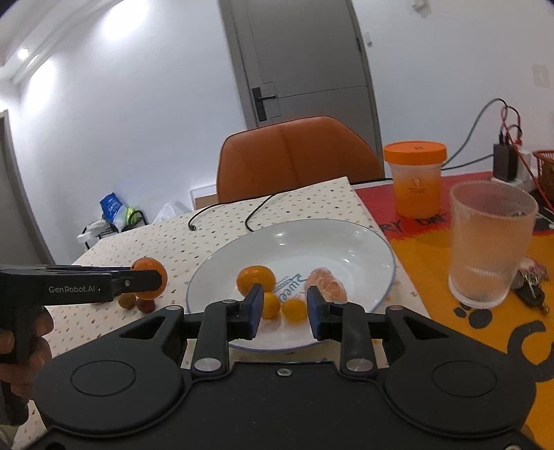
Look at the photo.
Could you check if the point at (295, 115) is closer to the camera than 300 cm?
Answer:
Yes.
